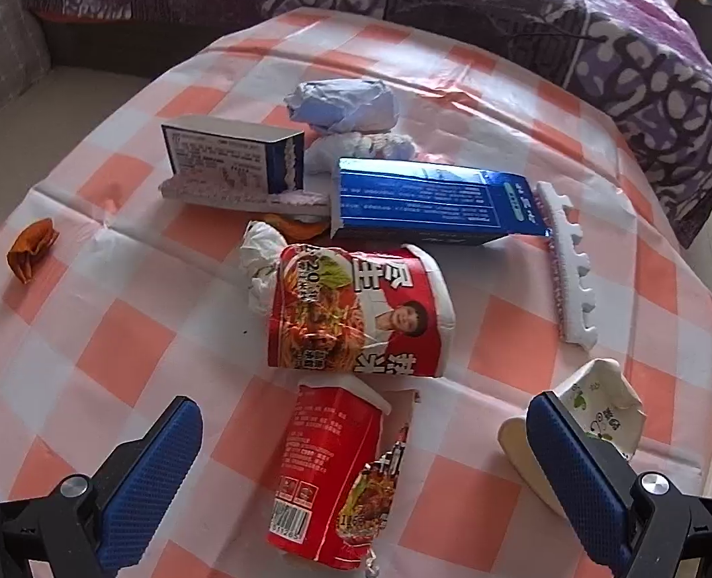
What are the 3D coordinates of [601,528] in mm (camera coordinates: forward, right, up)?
(63, 51, -50)

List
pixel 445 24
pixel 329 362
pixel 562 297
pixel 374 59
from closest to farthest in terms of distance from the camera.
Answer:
pixel 329 362 < pixel 562 297 < pixel 374 59 < pixel 445 24

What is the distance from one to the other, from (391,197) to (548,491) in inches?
7.43

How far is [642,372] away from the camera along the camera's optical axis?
0.775 feet

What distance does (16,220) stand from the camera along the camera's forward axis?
0.883ft

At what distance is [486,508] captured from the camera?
7.63 inches

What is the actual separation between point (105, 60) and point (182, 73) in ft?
2.386

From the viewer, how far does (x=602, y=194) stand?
11.96 inches

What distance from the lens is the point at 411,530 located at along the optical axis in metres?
0.188

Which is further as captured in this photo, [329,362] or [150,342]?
[150,342]

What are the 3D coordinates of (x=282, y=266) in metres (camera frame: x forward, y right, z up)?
(0.179, -0.033, 0.010)

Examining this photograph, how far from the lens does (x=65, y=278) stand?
0.808 ft

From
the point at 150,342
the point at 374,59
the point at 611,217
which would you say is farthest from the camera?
the point at 374,59

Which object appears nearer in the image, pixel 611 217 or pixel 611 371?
pixel 611 371

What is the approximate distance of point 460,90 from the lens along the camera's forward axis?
355 mm

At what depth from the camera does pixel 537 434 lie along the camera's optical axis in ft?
0.336

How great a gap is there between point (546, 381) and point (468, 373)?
0.175 ft

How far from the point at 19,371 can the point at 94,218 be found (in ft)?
0.439

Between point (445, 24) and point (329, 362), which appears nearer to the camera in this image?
point (329, 362)

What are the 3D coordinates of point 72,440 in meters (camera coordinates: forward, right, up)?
(0.194, -0.175, -0.093)

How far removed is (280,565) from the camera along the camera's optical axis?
0.573 ft

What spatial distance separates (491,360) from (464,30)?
0.437 m

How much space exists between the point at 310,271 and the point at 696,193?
21.67 inches
